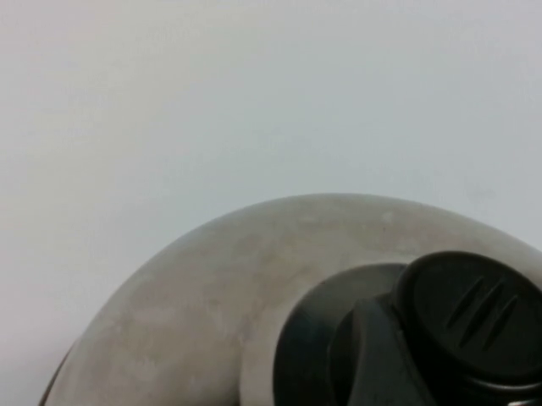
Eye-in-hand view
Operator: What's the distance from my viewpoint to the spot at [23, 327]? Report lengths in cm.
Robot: 33 cm.
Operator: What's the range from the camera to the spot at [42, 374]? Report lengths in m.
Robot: 0.35 m.
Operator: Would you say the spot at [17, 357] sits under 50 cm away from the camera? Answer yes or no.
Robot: Yes.
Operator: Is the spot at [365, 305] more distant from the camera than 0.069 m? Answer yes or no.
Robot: Yes.
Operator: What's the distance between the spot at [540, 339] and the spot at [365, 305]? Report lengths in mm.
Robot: 38 mm.
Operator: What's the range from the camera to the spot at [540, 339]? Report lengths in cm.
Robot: 11 cm.
